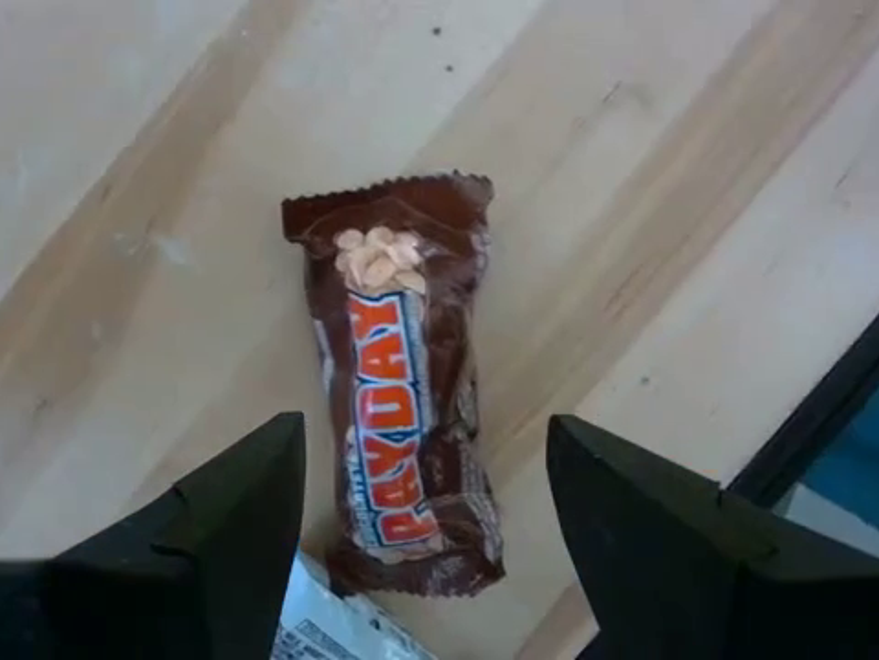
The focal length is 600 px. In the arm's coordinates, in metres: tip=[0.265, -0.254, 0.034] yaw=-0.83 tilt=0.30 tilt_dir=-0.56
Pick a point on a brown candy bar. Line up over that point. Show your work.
Brown candy bar: pixel (398, 413)
Going straight down, the gripper lands at: (408, 414)
Error right in the image ≈ -0.002 m
Error up in the image ≈ 0.001 m
Image right, in the arm's axes = (cos(yaw), sin(yaw)) = (cos(-0.83), sin(-0.83)) = (0.675, -0.738)
Image up, in the arm's axes = (-sin(yaw), cos(yaw)) = (0.738, 0.675)
Move = error right · image right + error up · image up = -0.002 · (0.675, -0.738) + 0.001 · (0.738, 0.675) = (-0.001, 0.002) m
Goal = tip + move = (0.265, -0.254) + (-0.001, 0.002) = (0.264, -0.252) m
Distance to move = √((-0.001)² + 0.002²) = 0.002 m
Already lined up (within 0.02 m)? 0.002 < 0.02, so yes
